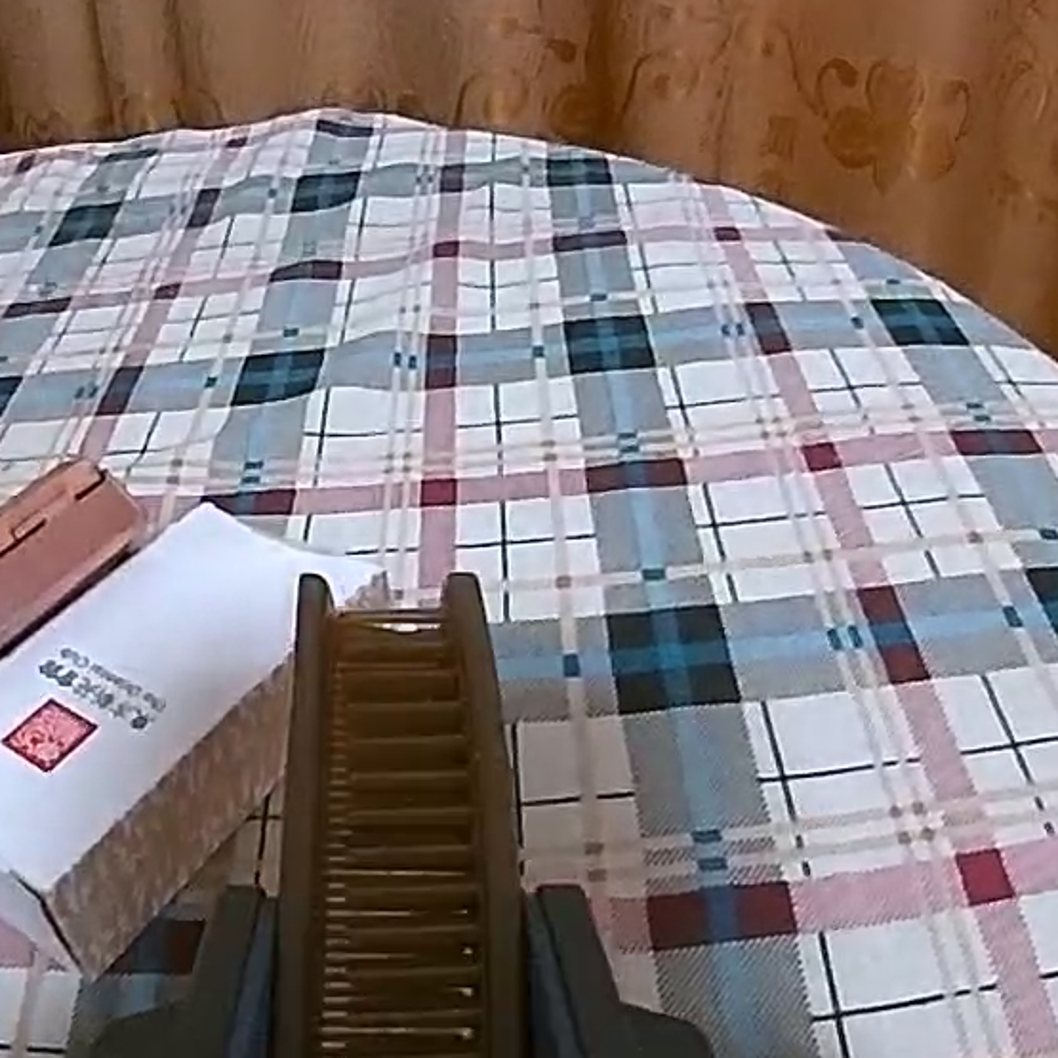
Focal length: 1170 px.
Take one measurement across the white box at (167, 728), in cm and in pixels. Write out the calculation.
Real size: about 4.3 cm
Opposite edges: (51, 618), (252, 809)
Size in pixels = sqrt((252 - 51)^2 + (809 - 618)^2) = 277 px
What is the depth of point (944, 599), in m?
0.197
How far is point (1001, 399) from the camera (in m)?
0.241
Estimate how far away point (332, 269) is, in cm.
32.2
